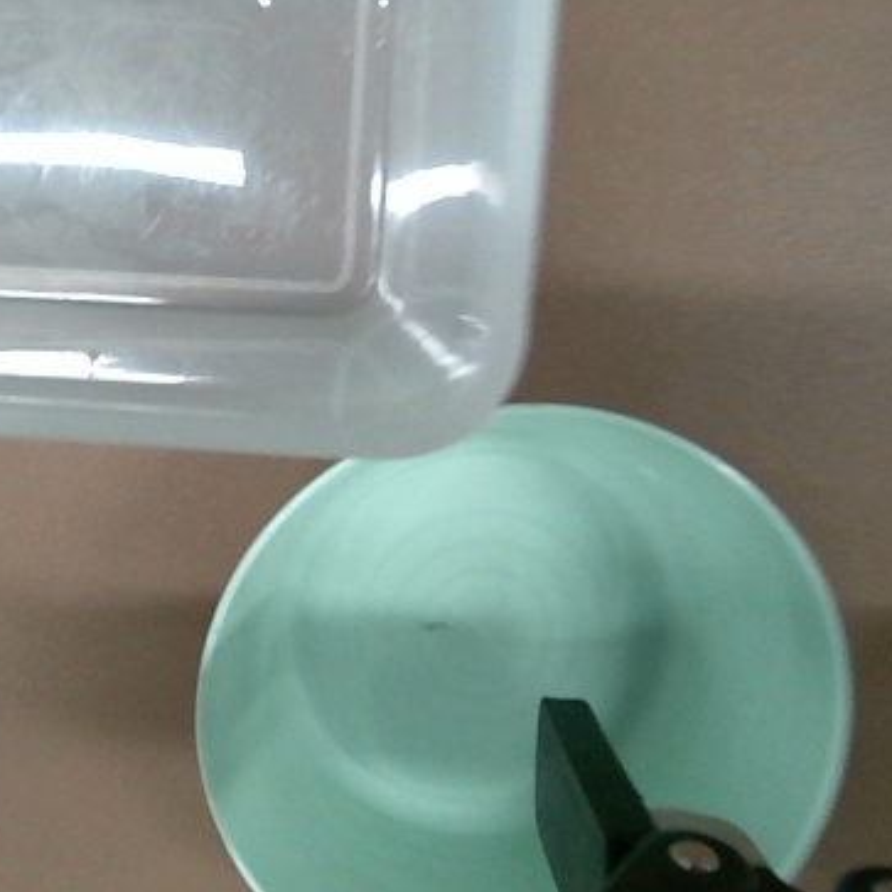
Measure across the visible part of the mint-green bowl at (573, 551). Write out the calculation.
True size ≈ 12.4 cm
Edges: (204, 786), (823, 586)
Size in pixels = √((823 - 204)² + (786 - 586)²) = 651 px
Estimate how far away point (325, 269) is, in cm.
21.1
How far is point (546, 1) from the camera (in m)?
0.190
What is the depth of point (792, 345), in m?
0.211
